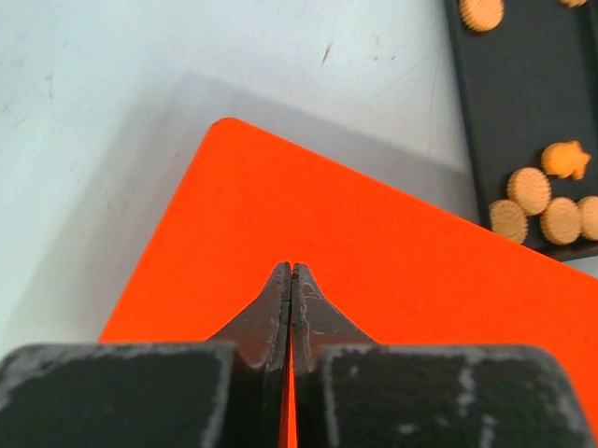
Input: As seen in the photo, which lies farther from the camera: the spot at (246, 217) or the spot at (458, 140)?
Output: the spot at (458, 140)
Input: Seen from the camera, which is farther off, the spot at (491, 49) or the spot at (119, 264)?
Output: the spot at (491, 49)
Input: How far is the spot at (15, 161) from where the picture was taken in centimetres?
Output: around 27.5 centimeters
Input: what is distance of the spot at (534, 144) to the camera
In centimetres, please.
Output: around 42.4 centimeters
